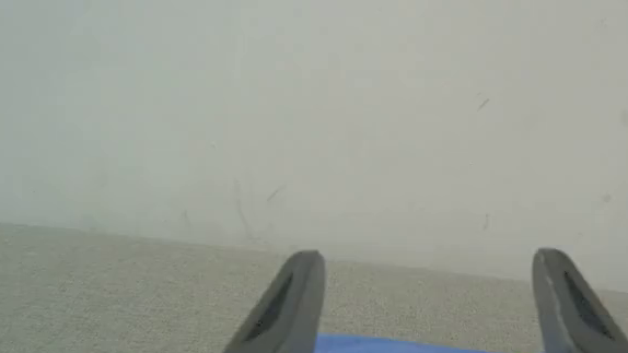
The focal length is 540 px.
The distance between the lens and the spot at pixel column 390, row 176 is fifty-seven centimetres.
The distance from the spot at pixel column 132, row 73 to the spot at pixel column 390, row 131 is twenty-five centimetres.
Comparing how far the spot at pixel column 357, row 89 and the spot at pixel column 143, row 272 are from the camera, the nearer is the spot at pixel column 143, row 272.
